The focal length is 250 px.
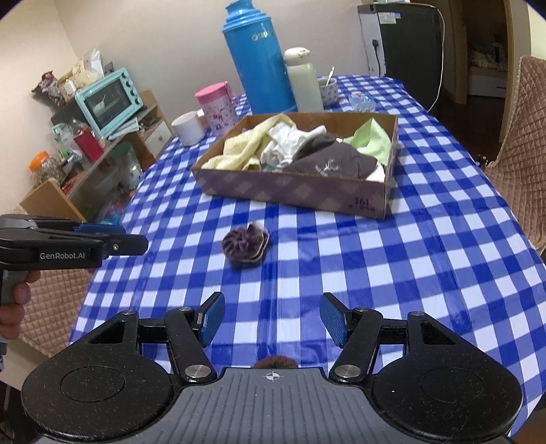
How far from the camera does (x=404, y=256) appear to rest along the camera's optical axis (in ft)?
0.933

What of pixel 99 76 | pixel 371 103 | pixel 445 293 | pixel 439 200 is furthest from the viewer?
pixel 99 76

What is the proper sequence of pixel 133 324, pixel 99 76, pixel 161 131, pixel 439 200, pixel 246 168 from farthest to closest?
pixel 161 131, pixel 99 76, pixel 246 168, pixel 439 200, pixel 133 324

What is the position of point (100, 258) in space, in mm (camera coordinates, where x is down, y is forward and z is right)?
(15, 148, -120)

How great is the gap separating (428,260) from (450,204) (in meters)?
0.111

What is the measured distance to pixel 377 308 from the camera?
0.254 metres

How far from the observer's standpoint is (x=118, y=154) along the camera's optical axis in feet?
3.708

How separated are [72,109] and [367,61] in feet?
4.875

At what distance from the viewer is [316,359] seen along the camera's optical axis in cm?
23.8

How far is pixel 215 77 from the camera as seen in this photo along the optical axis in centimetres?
117.7

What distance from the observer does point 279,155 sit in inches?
17.27

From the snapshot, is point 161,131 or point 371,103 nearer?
point 371,103

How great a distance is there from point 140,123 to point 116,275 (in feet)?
3.743

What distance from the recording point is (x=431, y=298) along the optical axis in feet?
0.784

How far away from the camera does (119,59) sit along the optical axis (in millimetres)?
1017

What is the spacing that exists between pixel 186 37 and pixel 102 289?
1.294 meters

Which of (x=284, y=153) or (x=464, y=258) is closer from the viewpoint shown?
(x=464, y=258)

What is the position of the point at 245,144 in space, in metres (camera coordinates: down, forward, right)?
(-0.171, 0.457, -0.050)

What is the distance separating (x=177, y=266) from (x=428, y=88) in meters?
1.155

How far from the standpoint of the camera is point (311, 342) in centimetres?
25.2

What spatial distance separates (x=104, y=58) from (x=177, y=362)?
1.729 m

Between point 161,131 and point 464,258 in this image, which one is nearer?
point 464,258

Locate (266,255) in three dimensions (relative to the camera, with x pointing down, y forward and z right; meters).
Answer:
(0.026, 0.346, -0.008)
